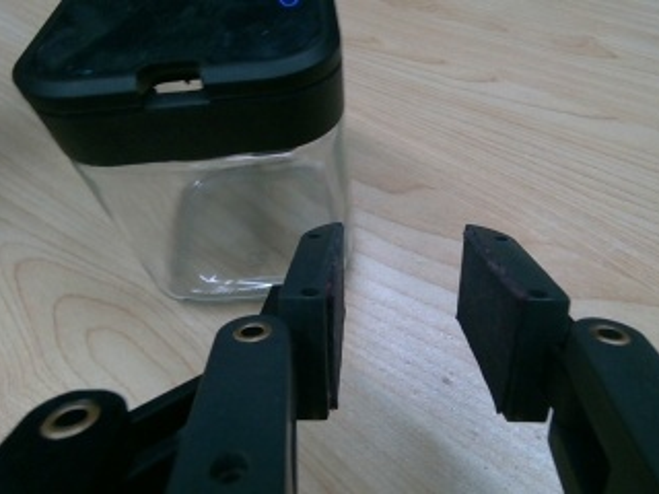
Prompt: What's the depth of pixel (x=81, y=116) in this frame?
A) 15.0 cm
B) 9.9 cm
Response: B) 9.9 cm

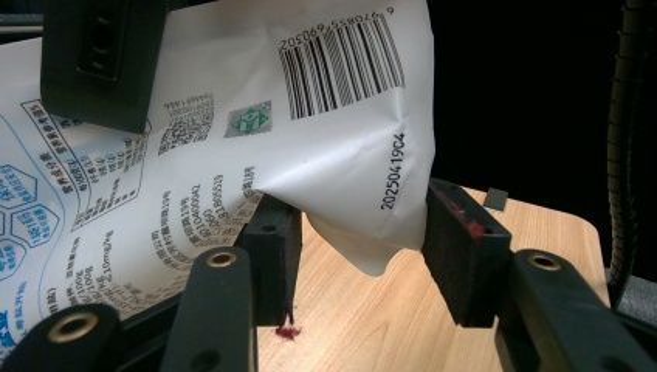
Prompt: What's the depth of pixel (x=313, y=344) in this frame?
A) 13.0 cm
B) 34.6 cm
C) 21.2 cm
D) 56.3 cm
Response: C) 21.2 cm

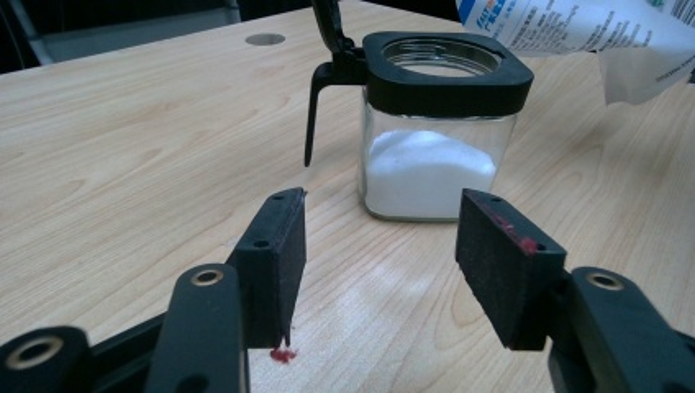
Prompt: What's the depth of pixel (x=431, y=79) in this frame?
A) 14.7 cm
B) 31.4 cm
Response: A) 14.7 cm

